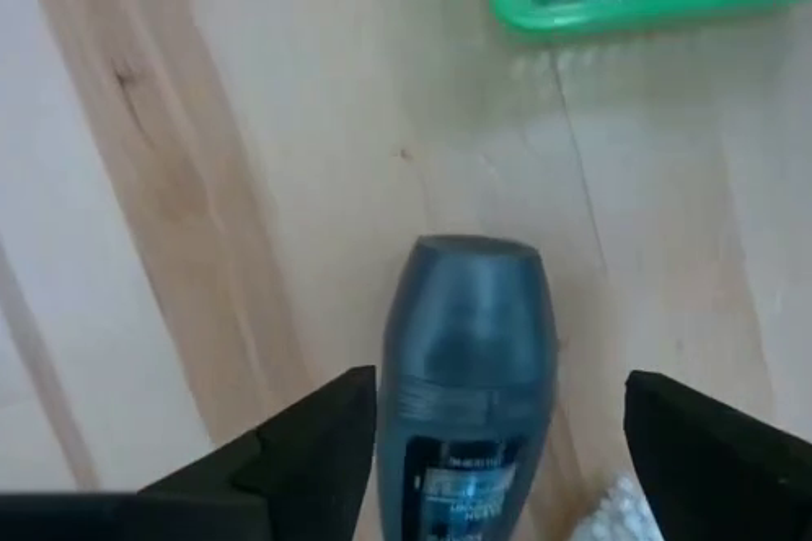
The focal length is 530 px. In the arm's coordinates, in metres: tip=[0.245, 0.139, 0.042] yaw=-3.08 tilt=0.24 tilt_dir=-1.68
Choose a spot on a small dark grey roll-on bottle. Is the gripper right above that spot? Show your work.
Small dark grey roll-on bottle: at (467, 391)
Going straight down, the gripper lands at: (491, 364)
Offset right in the image ≈ -0.005 m
Offset up in the image ≈ -0.007 m
Image right, in the arm's axes = (cos(yaw), sin(yaw)) = (cos(-3.08), sin(-3.08)) = (-0.998, -0.062)
Image up, in the arm's axes = (-sin(yaw), cos(yaw)) = (0.062, -0.998)
Move = offset right × image right + offset up × image up = -0.005 × (-0.998, -0.062) + (-0.007) × (0.062, -0.998) = (0.005, 0.007) m
New position = tip + move = (0.245, 0.139) + (0.005, 0.007) = (0.250, 0.146) m
Length of the move = √(0.005² + 0.007²) = 0.009 m
Lined up (within 0.02 m)? 0.009 < 0.02, so yes
